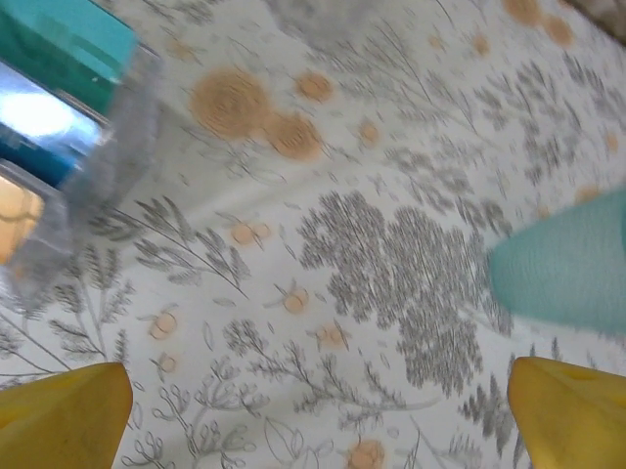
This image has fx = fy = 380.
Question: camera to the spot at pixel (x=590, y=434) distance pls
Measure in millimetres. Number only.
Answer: 68

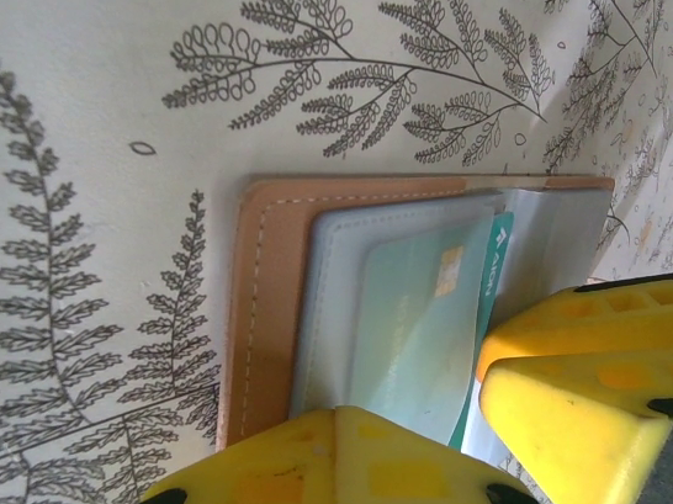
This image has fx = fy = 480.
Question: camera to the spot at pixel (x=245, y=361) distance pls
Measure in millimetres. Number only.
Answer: 81

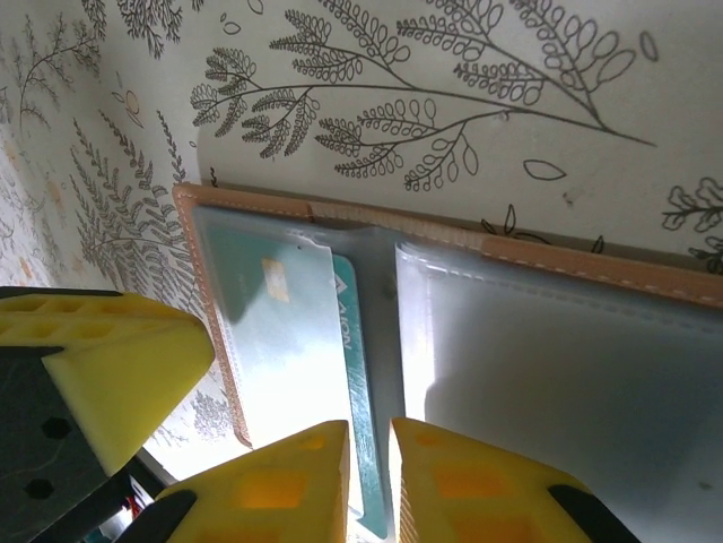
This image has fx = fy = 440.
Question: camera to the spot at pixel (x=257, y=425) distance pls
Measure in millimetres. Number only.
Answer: 154

